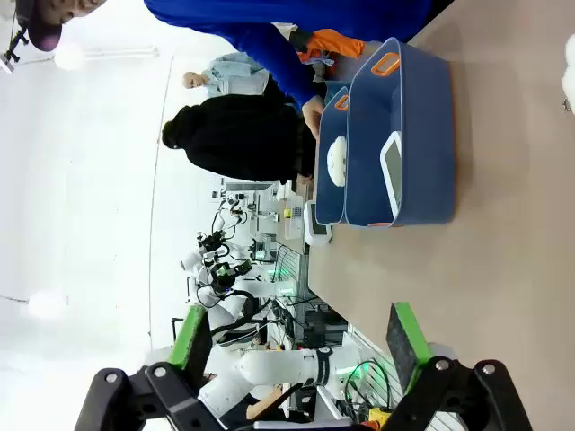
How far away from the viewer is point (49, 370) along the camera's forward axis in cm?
361.9

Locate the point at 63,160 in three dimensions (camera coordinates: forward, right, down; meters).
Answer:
(3.850, -3.252, -0.891)

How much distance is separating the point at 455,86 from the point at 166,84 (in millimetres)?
4828

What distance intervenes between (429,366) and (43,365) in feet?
18.369

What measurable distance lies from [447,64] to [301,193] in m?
1.676

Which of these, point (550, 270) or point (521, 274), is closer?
point (550, 270)

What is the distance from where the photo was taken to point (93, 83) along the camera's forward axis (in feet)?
13.073

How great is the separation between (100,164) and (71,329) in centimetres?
243.1

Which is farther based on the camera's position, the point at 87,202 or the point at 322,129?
the point at 87,202

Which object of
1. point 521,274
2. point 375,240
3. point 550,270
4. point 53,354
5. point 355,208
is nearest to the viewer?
point 550,270

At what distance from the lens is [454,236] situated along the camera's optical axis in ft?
1.342

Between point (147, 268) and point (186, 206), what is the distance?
1.027 metres

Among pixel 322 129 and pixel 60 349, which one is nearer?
pixel 322 129

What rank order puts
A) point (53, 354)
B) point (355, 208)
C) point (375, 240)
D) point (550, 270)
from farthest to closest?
point (53, 354) > point (375, 240) > point (355, 208) > point (550, 270)

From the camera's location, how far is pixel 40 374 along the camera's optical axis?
140.06 inches

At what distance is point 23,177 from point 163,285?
2.740 m

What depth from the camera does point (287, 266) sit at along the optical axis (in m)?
2.511

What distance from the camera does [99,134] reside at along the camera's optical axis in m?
4.021

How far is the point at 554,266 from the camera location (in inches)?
9.39

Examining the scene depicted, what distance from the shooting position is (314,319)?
106.83 inches

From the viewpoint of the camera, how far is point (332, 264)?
3.022ft

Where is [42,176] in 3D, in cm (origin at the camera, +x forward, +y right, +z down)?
(374.4, -357.8, -66.3)

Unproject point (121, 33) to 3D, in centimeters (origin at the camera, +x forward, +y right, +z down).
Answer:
(371.8, -241.9, -273.3)
